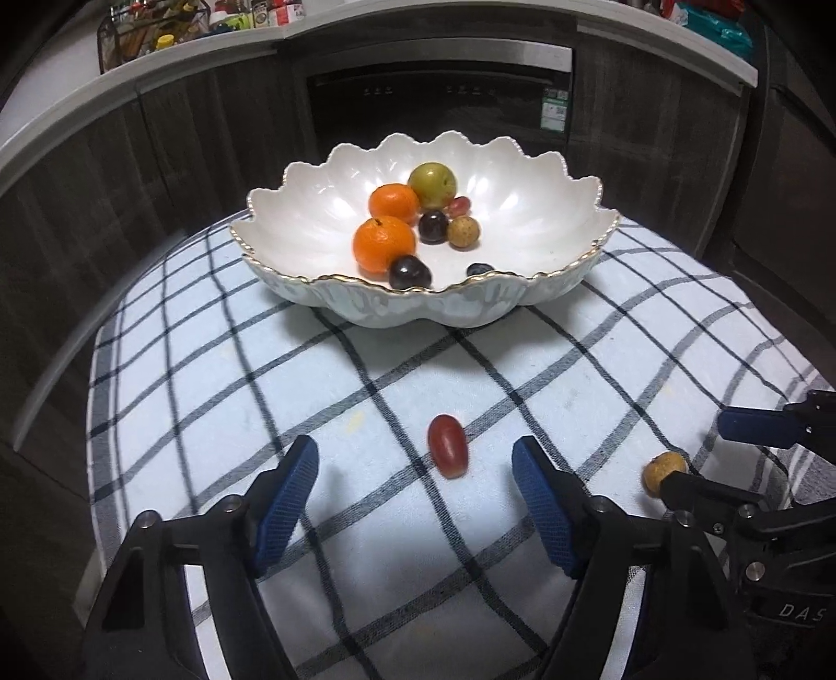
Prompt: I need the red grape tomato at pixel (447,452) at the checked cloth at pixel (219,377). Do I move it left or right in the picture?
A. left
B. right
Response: A. left

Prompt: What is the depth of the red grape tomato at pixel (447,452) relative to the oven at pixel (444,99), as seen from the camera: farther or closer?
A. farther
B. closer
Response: B. closer

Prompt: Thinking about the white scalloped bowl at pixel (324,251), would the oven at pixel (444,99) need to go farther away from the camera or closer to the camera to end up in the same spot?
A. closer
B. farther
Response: A. closer

